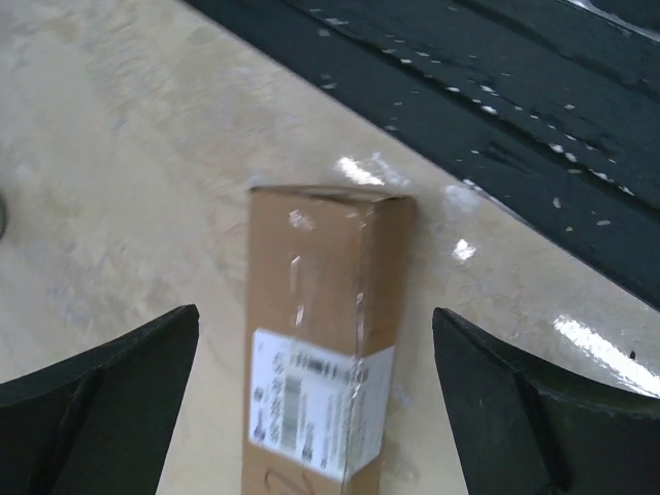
(1) teleop here, will the label fit between the pads at 2.5 inches open? Answer yes or no.
Solution: no
